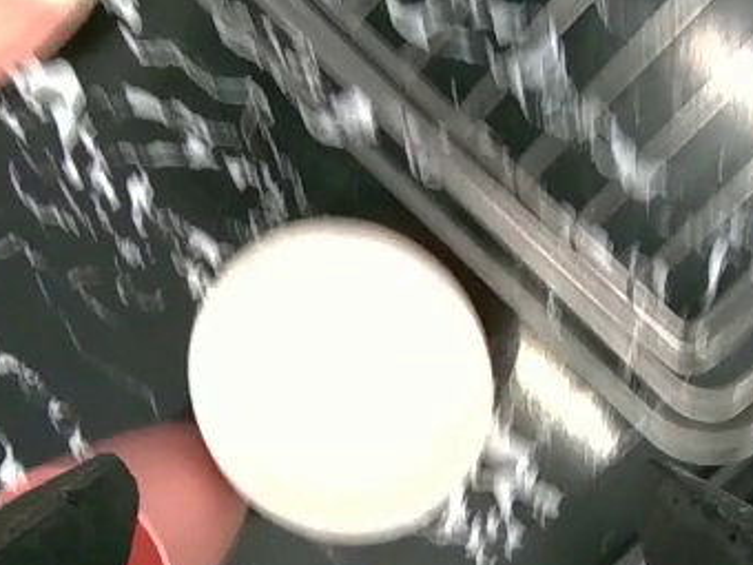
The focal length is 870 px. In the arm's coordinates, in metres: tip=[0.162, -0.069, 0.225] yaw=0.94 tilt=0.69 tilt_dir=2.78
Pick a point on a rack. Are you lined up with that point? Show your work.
Rack: pixel (727, 60)
Spot straight below the gripper: (508, 303)
Error right in the picture ≈ 0.079 m
Error up in the picture ≈ 0.095 m
Picture right, in the arm's axes = (cos(yaw), sin(yaw)) = (cos(0.94), sin(0.94)) = (0.590, 0.808)
Picture up, in the arm's axes = (-sin(yaw), cos(yaw)) = (-0.808, 0.590)
Move = error right · picture right + error up · picture up = 0.079 · (0.590, 0.808) + 0.095 · (-0.808, 0.590) = (-0.030, 0.120) m
New position = tip + move = (0.162, -0.069) + (-0.030, 0.120) = (0.132, 0.051) m
Length of the move = √((-0.030)² + 0.120²) = 0.124 m
Lined up (within 0.02 m)? 0.124 ≥ 0.02, so no
